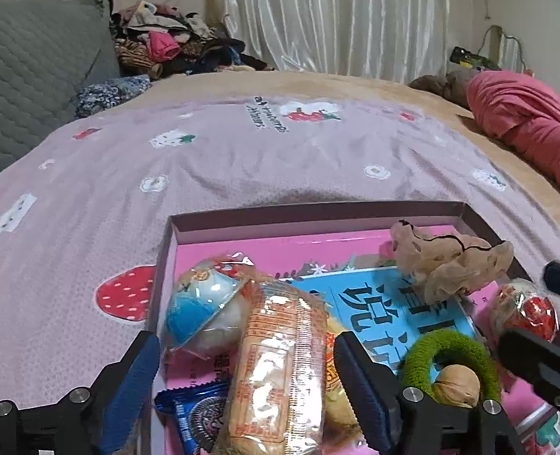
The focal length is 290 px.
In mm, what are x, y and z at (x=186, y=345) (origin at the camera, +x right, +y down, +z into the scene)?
(-48, 61, 136)

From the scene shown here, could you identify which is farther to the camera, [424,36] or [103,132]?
[424,36]

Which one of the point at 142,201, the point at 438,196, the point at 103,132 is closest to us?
the point at 142,201

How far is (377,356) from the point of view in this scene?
0.552ft

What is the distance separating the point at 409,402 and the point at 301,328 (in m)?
0.064

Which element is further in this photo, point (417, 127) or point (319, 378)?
point (417, 127)

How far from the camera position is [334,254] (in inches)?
9.60

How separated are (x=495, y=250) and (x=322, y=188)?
192mm

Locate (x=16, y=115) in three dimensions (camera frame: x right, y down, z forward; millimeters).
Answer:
(-661, -323, 483)

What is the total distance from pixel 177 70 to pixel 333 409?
1.651 m

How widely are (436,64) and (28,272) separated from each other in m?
3.309

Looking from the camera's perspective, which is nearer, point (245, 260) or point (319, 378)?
point (319, 378)

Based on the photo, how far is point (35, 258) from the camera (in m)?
0.211

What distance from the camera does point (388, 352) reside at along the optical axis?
17.1 centimetres

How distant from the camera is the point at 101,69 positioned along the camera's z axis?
974 mm

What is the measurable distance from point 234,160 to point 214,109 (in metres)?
0.285

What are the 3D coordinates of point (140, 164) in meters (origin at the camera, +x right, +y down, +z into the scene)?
(-0.183, -0.088, 0.354)

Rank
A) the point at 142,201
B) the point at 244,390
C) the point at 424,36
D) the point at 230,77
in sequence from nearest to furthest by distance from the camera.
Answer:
the point at 244,390 → the point at 142,201 → the point at 230,77 → the point at 424,36

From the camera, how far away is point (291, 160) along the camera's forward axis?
368mm

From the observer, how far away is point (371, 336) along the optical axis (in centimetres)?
18.1

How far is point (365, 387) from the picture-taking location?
7.8 centimetres

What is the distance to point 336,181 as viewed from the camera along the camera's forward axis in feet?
1.074

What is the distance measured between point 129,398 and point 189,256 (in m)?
0.168
